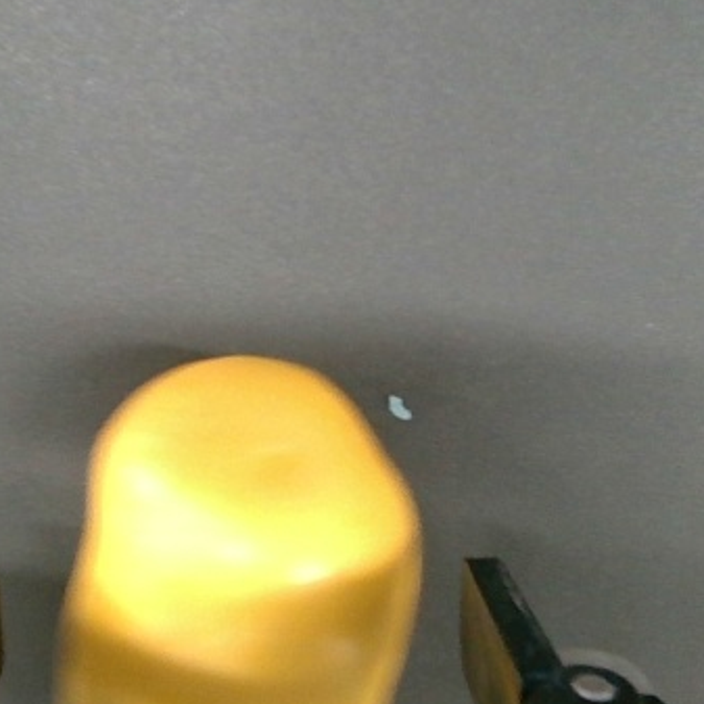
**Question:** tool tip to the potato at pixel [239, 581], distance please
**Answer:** The gap is 1.4 inches.

